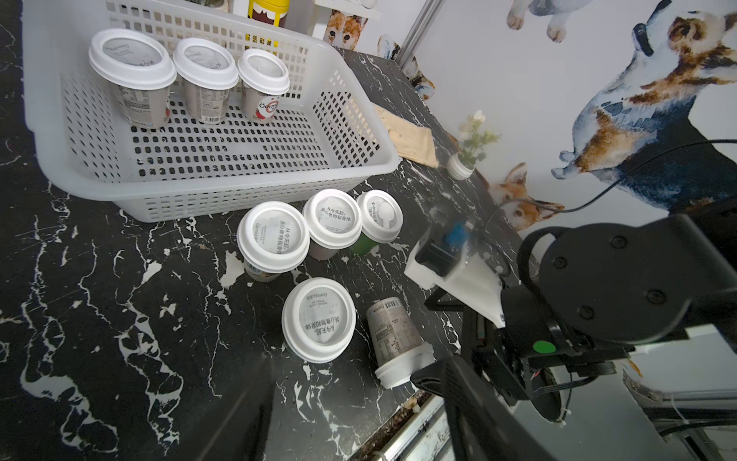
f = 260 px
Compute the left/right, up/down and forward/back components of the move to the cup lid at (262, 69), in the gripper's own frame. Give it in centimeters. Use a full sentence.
Using the gripper's own axes, the move from the fingertips to the cup lid at (262, 69) is 14.2 centimeters to the left, 10.7 centimeters up and 36.6 centimeters forward.

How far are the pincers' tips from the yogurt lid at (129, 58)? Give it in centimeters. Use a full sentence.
From the end effector fingertips to the yogurt lid at (129, 58) it is 37.5 centimeters.

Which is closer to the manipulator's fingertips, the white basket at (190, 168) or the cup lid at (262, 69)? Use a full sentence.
Of the white basket and the cup lid at (262, 69), the one closer to the gripper's fingertips is the white basket.

